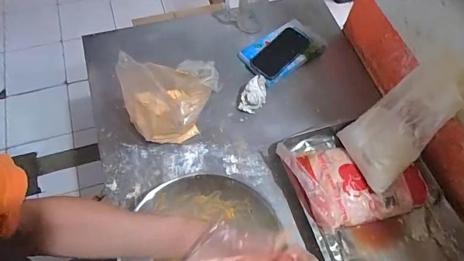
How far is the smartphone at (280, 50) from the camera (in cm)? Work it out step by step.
Edge pixels: (258, 72), (301, 33)
Real size across the view ≈ 13.9 cm
Size in pixels = √((301 − 258)² + (72 − 33)²) = 58 px
Focal length ≈ 340 px
Depth = focal length × real size / size in pixels = 340 × 13.9 / 58 = 81.5 cm
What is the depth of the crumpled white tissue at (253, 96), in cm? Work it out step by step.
Edge pixels: (254, 76), (254, 113)
Real size across the view ≈ 8.3 cm
Size in pixels = 113 − 76 = 37 px
Depth = focal length × real size / size in pixels = 340 × 8.3 / 37 = 76.3 cm
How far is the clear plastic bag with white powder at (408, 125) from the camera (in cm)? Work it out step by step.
Edge pixels: (350, 157), (463, 62)
Real size across the view ≈ 27.8 cm
Size in pixels = √((463 − 350)² + (157 − 62)²) = 148 px
Depth = focal length × real size / size in pixels = 340 × 27.8 / 148 = 63.9 cm
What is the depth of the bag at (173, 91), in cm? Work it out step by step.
Edge pixels: (117, 77), (218, 77)
Real size across the view ≈ 19.2 cm
Size in pixels = 218 − 117 = 101 px
Depth = focal length × real size / size in pixels = 340 × 19.2 / 101 = 64.6 cm
